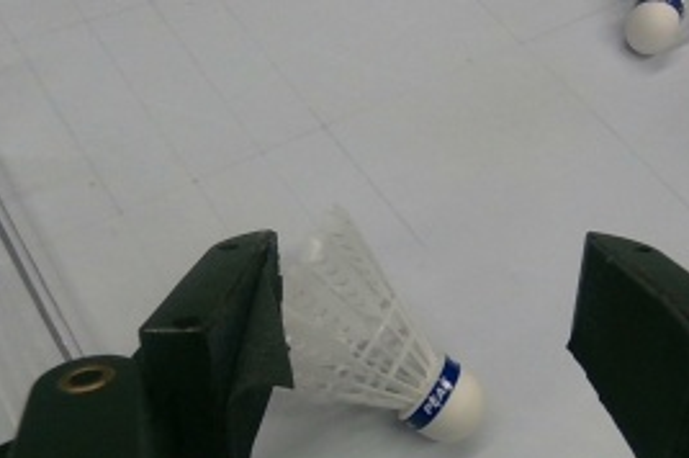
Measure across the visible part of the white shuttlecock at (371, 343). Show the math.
Physical size ~ 3.7 cm
Edge pixels: (309, 393), (406, 317)
Apparent size = sqrt((406 - 309)**2 + (393 - 317)**2) = 123 px
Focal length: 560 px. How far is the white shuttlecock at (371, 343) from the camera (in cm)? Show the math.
Depth = focal length * physical size / apparent size = 560 * 3.7 / 123 = 16.8 cm
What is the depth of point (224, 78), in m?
0.248
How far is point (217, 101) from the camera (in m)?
0.242
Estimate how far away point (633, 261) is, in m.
0.095
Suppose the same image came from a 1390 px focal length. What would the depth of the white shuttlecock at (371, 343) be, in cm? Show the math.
Depth = focal length * physical size / apparent size = 1390 * 3.7 / 123 = 41.8 cm
